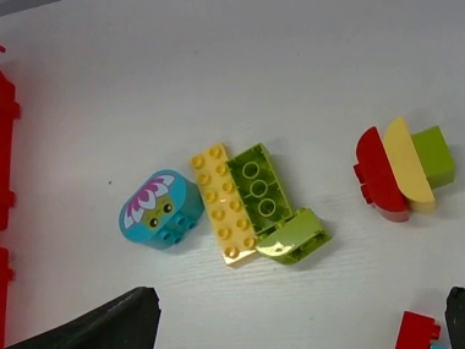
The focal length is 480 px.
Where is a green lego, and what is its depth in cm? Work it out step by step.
Location: (430, 143)
Edge pixels: (425, 131), (446, 183)
Size in pixels = √((446 - 425)² + (183 - 131)²) = 56 px
Actual size ≈ 3.8 cm
Distance = focal length · actual size / size in pixels = 480 · 3.8 / 56 = 32.6 cm
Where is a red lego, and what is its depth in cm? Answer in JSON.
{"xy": [419, 331], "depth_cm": 29.3}
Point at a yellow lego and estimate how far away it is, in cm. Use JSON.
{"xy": [236, 239], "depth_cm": 36.0}
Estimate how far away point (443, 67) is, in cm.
35.4
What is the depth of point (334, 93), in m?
0.373
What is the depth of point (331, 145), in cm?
36.5
